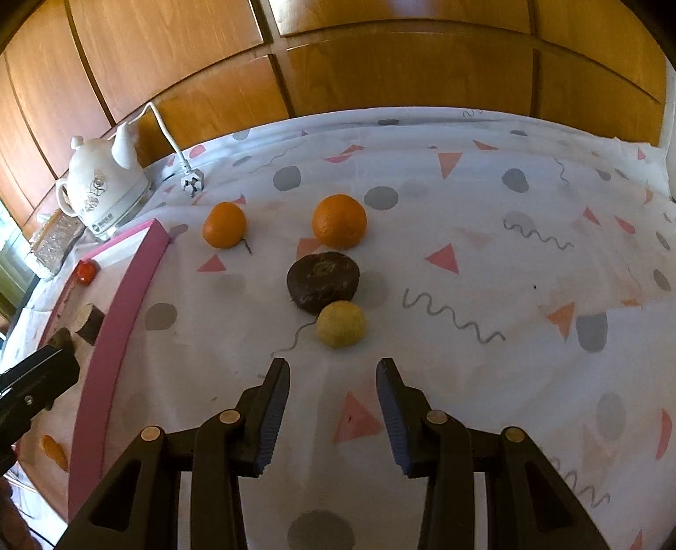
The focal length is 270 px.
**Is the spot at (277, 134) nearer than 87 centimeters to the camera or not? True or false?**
True

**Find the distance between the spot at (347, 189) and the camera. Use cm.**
Its depth is about 24.6 centimeters.

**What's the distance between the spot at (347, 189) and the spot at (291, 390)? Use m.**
About 0.183 meters apart.

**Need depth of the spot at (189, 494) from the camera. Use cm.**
Maybe 9.3 centimeters.

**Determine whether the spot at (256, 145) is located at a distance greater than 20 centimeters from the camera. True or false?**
True

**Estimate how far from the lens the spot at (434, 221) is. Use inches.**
Roughly 7.9 inches from the viewpoint.

